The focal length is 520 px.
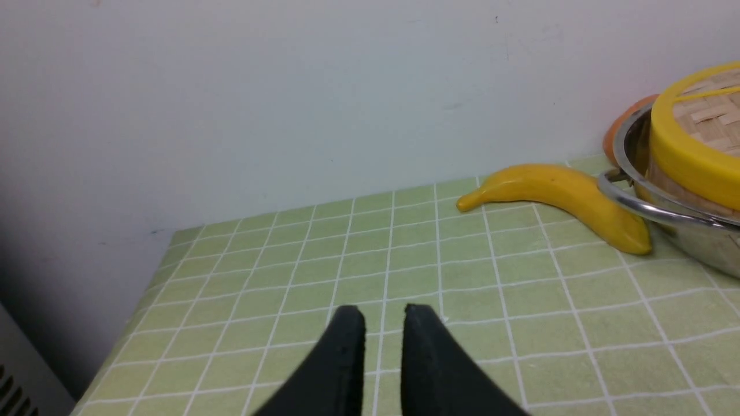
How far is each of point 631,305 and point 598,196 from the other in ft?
0.355

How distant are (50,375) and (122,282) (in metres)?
0.132

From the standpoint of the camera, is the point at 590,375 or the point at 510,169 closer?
the point at 590,375

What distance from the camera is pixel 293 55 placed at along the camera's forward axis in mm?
516

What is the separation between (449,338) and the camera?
0.098 m

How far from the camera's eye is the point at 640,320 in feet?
1.177

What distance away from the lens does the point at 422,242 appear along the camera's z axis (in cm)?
50.1

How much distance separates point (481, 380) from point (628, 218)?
0.378 metres

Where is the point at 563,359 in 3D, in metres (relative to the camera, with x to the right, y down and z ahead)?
(0.126, 0.096, 0.346)

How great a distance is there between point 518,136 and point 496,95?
5.4 cm

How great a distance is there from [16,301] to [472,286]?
0.620 m

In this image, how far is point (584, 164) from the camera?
1.819 feet

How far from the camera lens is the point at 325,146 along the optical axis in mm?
572

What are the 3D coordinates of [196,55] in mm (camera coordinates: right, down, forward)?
(-174, -158, 518)

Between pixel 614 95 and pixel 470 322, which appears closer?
pixel 470 322

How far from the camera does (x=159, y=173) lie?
1.945ft

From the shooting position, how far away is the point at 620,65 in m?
0.523

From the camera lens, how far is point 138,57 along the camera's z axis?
51.9cm

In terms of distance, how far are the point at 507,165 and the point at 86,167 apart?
471mm

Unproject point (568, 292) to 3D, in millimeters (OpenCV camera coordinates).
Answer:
(149, 59, 398)

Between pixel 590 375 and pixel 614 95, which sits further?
pixel 614 95
